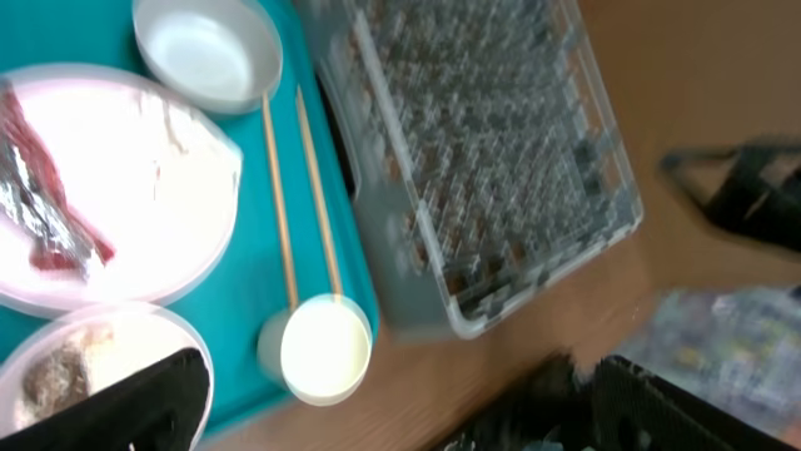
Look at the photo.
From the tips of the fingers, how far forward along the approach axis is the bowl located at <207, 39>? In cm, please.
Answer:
Roughly 34.7 cm ahead of the tips.
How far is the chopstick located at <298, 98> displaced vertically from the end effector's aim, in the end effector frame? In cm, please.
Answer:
Move 0.4 cm up.
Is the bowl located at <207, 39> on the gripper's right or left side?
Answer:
That's left.
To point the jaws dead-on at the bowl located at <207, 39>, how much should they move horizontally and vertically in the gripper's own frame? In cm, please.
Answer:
It's 18.3 cm left and 6.3 cm up in the gripper's frame.
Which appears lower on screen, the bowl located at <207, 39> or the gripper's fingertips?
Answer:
The gripper's fingertips are lower in the shot.
